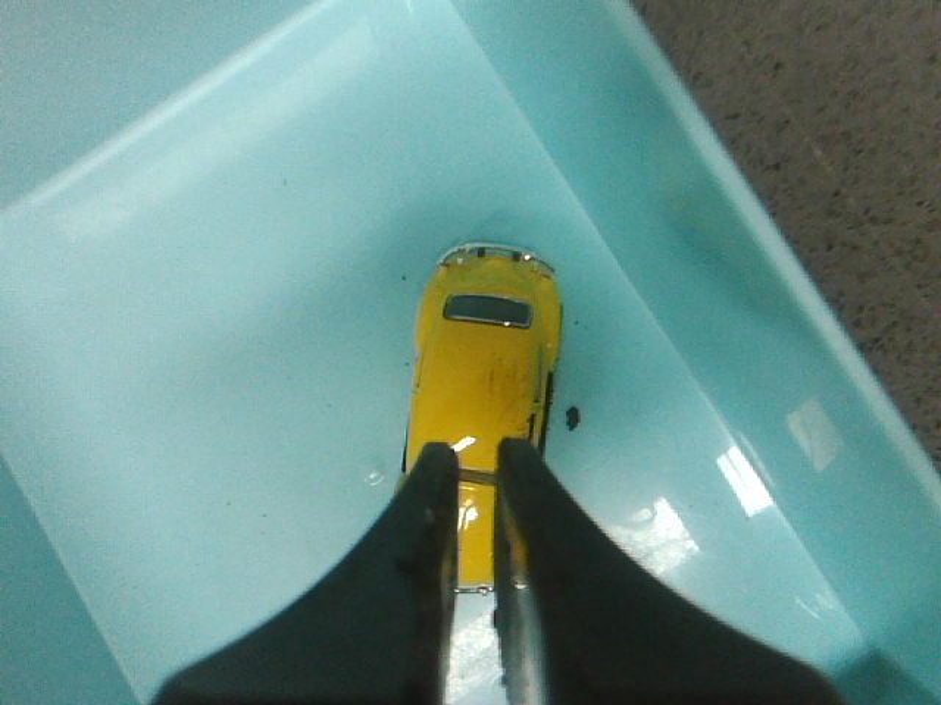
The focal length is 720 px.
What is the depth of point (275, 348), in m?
0.249
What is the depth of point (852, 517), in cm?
19.7
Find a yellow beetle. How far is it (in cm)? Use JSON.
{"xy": [488, 326], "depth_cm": 21.2}
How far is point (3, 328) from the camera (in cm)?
25.7
